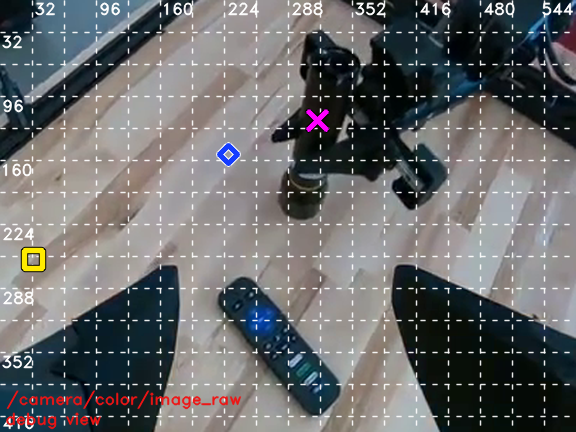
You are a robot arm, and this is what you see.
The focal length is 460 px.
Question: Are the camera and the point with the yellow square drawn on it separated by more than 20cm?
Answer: Yes

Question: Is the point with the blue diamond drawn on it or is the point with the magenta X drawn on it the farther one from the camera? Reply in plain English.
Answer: Probably the point with the blue diamond drawn on it.

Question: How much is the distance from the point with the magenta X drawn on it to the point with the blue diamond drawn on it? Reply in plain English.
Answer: 16.2cm or so.

